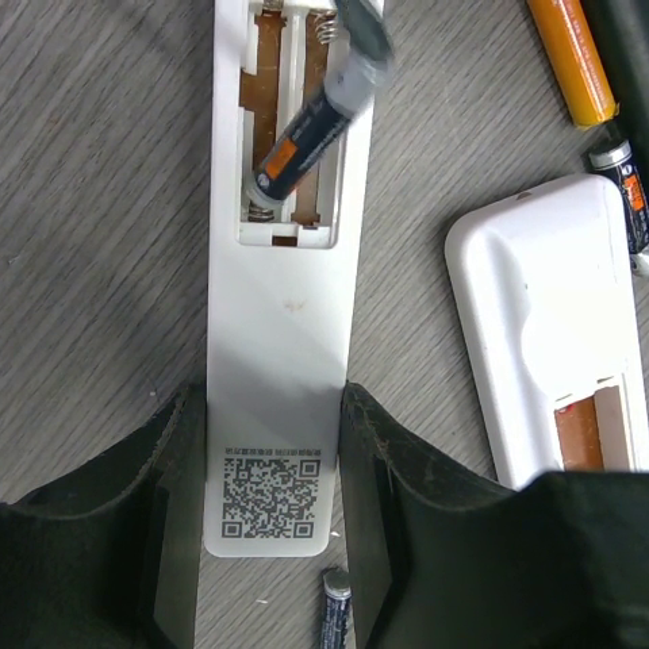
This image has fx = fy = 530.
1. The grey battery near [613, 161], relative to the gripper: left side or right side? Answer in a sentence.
From the hand's current position, the grey battery near [613, 161] is to the right.
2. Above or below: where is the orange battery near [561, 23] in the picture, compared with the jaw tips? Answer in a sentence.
In the picture, the orange battery near [561, 23] is above the jaw tips.
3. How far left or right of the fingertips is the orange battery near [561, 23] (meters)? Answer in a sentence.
The sideways correction needed to align the end effector with the orange battery near [561, 23] is 0.073 meters right.
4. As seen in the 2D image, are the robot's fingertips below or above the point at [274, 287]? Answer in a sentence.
In the 2D image, the robot's fingertips are below the point at [274, 287].
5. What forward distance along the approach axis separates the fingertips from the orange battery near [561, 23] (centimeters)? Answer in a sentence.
In the pointing direction, the distance still to close between the jaws and the orange battery near [561, 23] is 6.1 centimeters.
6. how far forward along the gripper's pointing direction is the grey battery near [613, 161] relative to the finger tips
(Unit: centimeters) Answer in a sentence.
The approach-axis offset between the TCP and the grey battery near [613, 161] is 4.5 centimeters.
